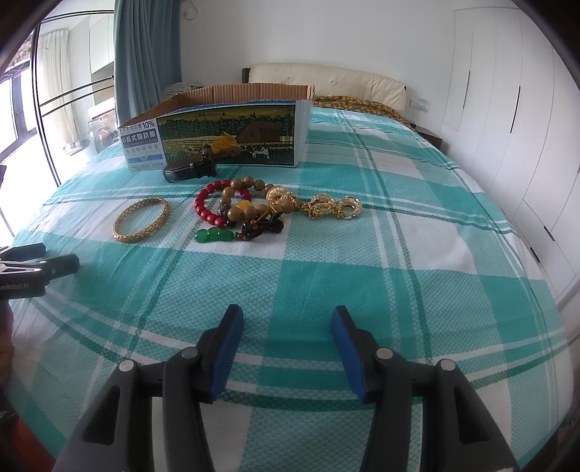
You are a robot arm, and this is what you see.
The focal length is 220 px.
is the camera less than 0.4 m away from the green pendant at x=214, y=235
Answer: Yes
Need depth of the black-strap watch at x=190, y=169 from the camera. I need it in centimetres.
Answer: Around 22.3 cm
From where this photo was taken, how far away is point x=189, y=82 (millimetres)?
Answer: Around 1806 mm
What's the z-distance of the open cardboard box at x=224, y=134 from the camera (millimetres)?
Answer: Around 239 mm
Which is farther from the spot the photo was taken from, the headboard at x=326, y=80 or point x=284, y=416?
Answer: The headboard at x=326, y=80
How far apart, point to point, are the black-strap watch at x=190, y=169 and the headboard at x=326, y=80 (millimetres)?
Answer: Around 2265 mm
